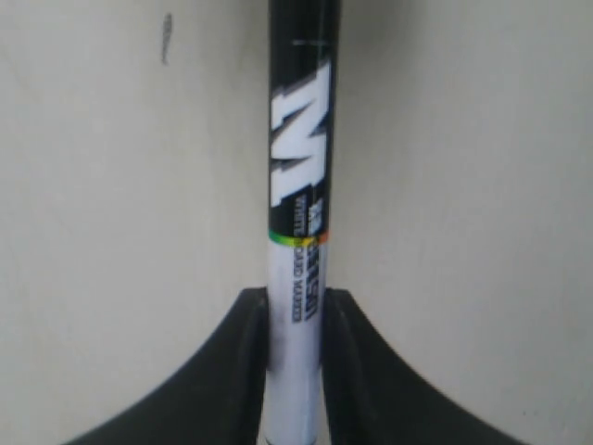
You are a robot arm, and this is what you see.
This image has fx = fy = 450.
Query: Give a pixel on a marker, and its distance along the optical axis in cm. If something is missing from the image, reply "absent".
Result: x=298, y=185, 9 cm
Query: Along the viewing direction, how far away is the point at x=573, y=159? Report lengths in cm. A rough figure will do.
Result: 14
